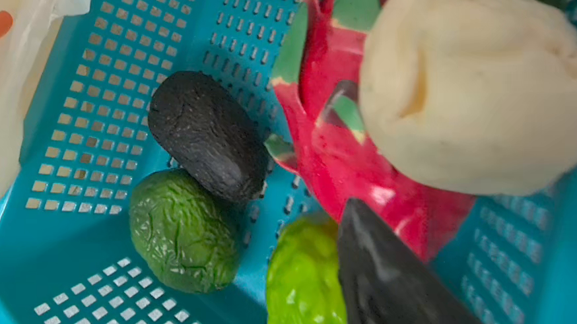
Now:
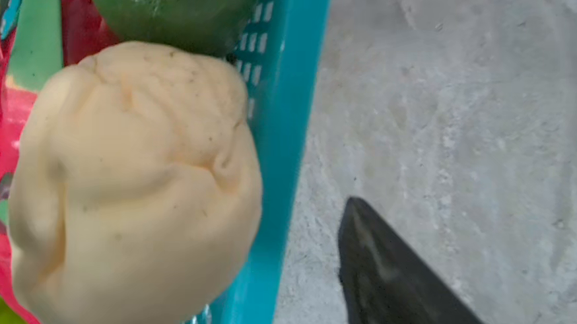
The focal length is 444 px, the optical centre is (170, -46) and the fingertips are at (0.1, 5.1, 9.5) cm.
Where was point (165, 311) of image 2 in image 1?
[525, 147]
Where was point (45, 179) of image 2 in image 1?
[405, 46]
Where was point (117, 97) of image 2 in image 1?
out of view
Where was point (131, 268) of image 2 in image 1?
[492, 98]
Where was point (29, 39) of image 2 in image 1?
out of view
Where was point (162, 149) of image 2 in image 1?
[512, 28]
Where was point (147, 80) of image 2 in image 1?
out of view
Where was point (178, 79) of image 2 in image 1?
out of view
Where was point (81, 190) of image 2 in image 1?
[444, 43]
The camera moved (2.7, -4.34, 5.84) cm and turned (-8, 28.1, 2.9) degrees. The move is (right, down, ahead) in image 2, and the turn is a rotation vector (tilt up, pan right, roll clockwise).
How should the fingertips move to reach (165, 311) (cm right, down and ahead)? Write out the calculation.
Same point in image 1: (525, 147)
Lens distortion: small
Corrected for the turn = (525, 147) rotated by (8, -28.1, -2.9) degrees = (251, 36)
Disparity in y = 36 - 311 = -275 px
Pixels from centre = 36 - (-46) = 82 px
Depth = (focal length * move down - pixels from centre * move ahead) / disparity = (444 * (-4.34) - 82 * 5.84) / (-275) = (-1926.96 - 478.88) / (-275) = -2405.84 / (-275) = 8.7 cm
Right of the camera: about -0.1 cm
Down from the camera: about 6.6 cm
Offset = (right, down, depth) - fingertips = (-0.1, 6.6, 8.7) - (0.1, 5.1, 9.5) = (-0.2, 1.5, -0.8) cm
Is that point where the fingertips would close? maybe
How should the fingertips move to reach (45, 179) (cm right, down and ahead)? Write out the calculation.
Same point in image 1: (405, 46)
Lens distortion: small
Corrected for the turn = (405, 46) rotated by (8, -28.1, -2.9) degrees = (169, -30)
Disparity in y = -30 - 179 = -209 px
Pixels from centre = -30 - (-46) = 16 px
Depth = (focal length * move down - pixels from centre * move ahead) / disparity = (444 * (-4.34) - 16 * 5.84) / (-209) = (-1926.96 - 93.44) / (-209) = -2020.4 / (-209) = 9.7 cm
Right of the camera: about -2.7 cm
Down from the camera: about 4.6 cm
Offset = (right, down, depth) - fingertips = (-2.7, 4.6, 9.7) - (0.1, 5.1, 9.5) = (-2.8, -0.5, 0.2) cm
Is that point where the fingertips would close? maybe
